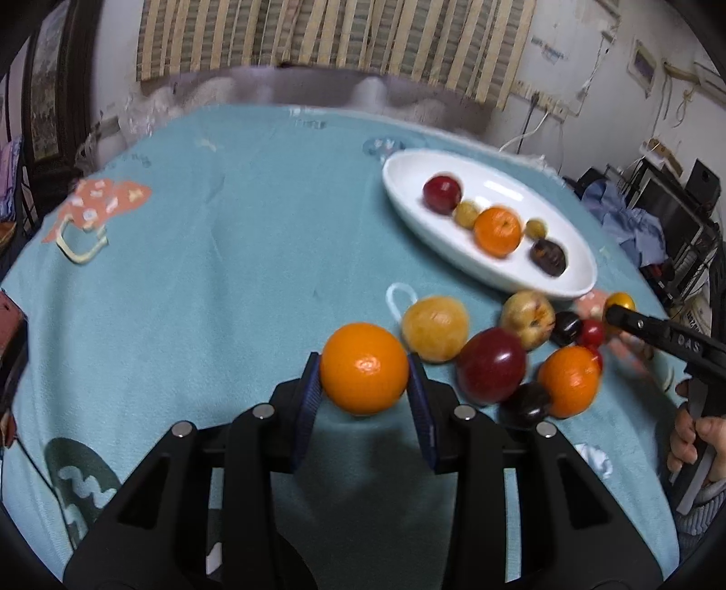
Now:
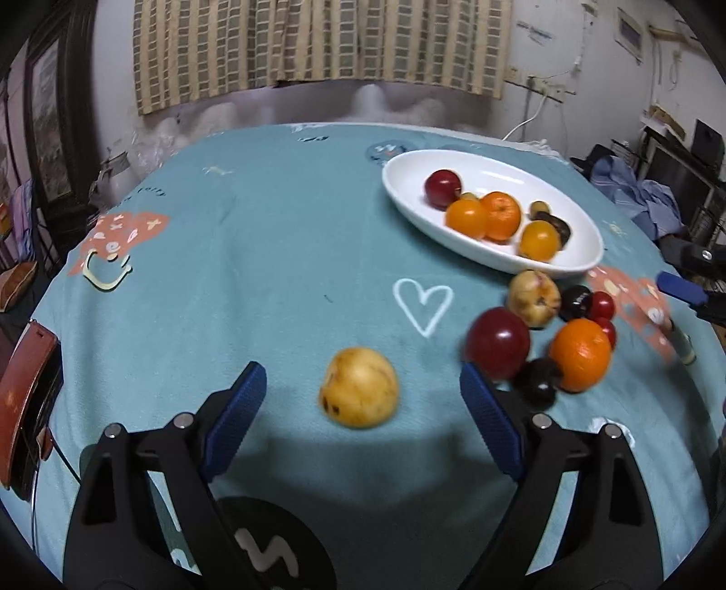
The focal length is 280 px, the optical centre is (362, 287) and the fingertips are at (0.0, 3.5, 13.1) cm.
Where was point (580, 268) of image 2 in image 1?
[574, 294]
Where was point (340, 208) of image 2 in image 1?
[334, 200]
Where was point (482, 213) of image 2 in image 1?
[482, 226]
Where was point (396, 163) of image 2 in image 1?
[398, 161]
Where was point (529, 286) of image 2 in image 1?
[525, 307]
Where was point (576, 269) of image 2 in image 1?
[570, 294]
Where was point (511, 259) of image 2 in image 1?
[508, 277]
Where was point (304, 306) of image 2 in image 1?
[290, 302]
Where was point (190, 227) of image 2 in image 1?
[173, 202]
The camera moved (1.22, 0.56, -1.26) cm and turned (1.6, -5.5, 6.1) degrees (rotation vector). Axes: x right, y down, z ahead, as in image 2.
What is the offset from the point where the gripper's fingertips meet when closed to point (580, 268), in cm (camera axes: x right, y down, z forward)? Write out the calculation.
Same point in image 1: (574, 294)
Lens distortion: noticeable, but triangulation still works here
Corrected for the turn = (574, 294) rotated by (-1.6, 5.5, -6.1) degrees = (620, 277)
Disparity in x = 620 - 580 = 40 px
Pixels from centre = 620 - 362 = 258 px
Depth = (focal length · move right - pixels from centre · move ahead) / disparity = (280 · 1.22 - 258 · (-1.26)) / 40 = (341.6 - (-325.08)) / 40 = 666.68 / 40 = 16.7 cm
Right of the camera ≈ 16.9 cm
Down from the camera ≈ -1.5 cm
Offset = (right, down, depth) - fingertips = (16.9, -1.5, 16.7) - (0.0, 3.5, 13.1) = (16.9, -5.0, 3.6) cm
Between the fingers? no
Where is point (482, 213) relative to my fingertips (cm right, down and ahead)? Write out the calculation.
Same point in image 1: (482, 226)
Lens distortion: small
Corrected for the turn = (482, 226) rotated by (-1.6, 5.5, -6.1) degrees = (507, 217)
Disparity in x = 507 - 482 = 25 px
Pixels from centre = 507 - 362 = 145 px
Depth = (focal length · move right - pixels from centre · move ahead) / disparity = (280 · 1.22 - 145 · (-1.26)) / 25 = (341.6 - (-182.7)) / 25 = 524.3 / 25 = 21.0 cm
Right of the camera ≈ 9.9 cm
Down from the camera ≈ -6.1 cm
Offset = (right, down, depth) - fingertips = (9.9, -6.1, 21.0) - (0.0, 3.5, 13.1) = (9.9, -9.6, 7.9) cm
Between the fingers? no
